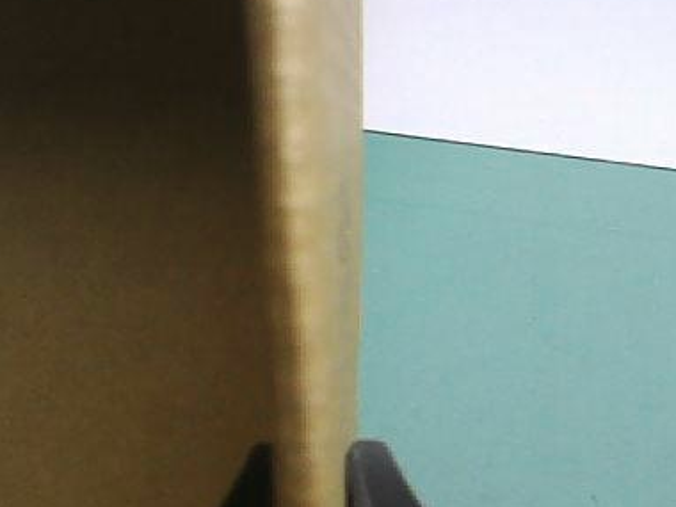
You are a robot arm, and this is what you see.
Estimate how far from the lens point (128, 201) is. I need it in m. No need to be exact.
Estimated at 0.17 m.

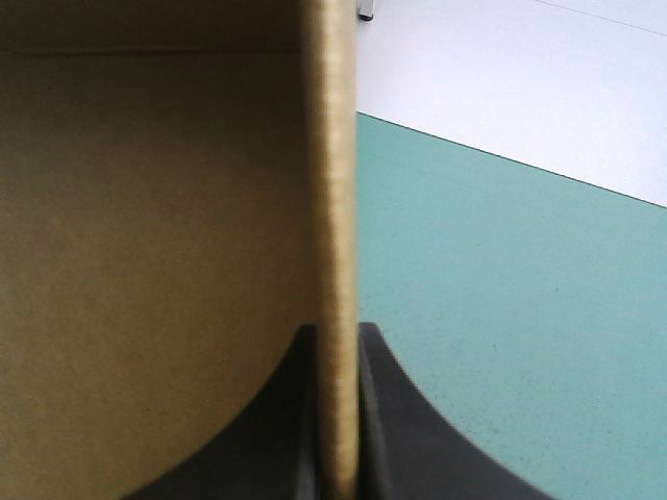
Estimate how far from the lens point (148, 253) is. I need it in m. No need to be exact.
Estimated at 0.18 m.

